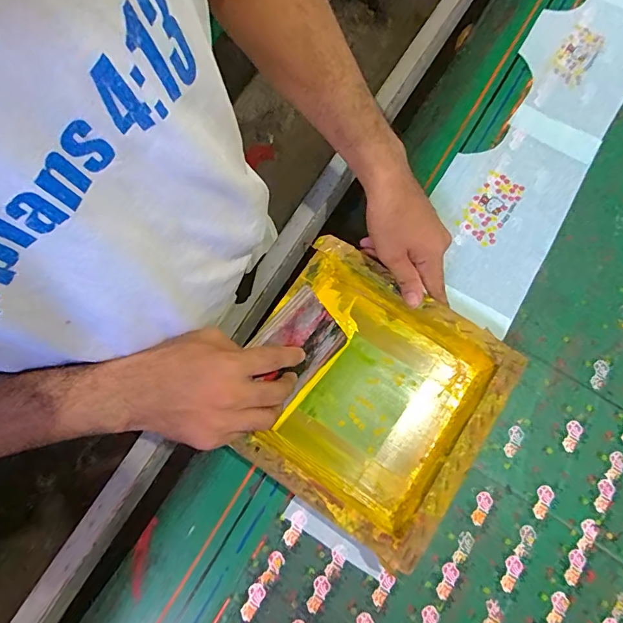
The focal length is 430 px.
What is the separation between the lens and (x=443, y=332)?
0.452 m

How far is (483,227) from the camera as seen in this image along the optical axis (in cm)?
52.1

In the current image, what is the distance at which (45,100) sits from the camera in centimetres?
18.4

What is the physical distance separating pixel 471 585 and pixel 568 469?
155 mm

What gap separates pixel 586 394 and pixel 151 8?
520 mm

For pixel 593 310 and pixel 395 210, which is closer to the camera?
pixel 395 210

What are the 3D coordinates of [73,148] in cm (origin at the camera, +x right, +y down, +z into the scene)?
(-11.6, -7.9, 20.8)

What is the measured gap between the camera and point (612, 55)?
23.16 inches

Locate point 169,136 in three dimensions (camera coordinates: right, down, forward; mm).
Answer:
(-81, -100, 245)

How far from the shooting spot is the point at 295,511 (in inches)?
17.18

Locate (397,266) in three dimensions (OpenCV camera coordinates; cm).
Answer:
(8.6, -4.6, 43.0)

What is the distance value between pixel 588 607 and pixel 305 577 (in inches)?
10.90

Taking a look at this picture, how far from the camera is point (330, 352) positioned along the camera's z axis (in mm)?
454

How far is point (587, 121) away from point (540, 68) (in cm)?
9.9

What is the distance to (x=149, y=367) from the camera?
34.0 centimetres

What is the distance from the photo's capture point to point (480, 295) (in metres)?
0.496

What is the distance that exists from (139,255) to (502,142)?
0.486 meters

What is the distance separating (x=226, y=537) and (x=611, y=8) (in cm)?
85.4

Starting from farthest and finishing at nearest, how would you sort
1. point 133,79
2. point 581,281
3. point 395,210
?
point 581,281 > point 395,210 > point 133,79

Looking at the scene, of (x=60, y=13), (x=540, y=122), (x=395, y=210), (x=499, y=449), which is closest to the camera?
(x=60, y=13)

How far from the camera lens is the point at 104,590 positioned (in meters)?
0.425
